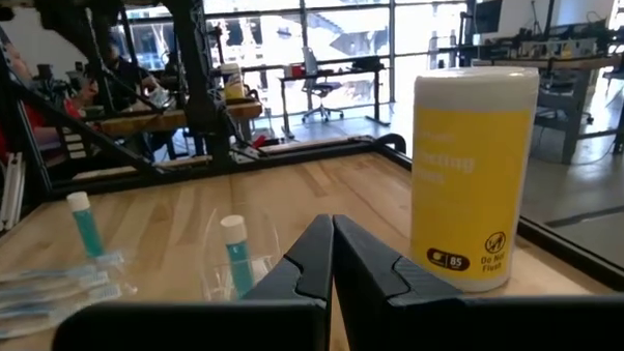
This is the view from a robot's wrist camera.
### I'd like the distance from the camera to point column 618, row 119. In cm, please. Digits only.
298.4

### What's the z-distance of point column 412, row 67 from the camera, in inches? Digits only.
187.5

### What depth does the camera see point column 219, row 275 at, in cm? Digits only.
40.2

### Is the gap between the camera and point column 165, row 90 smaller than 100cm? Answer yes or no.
no

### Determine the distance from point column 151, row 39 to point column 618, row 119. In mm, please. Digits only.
4533

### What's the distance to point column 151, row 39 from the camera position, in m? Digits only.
3.564

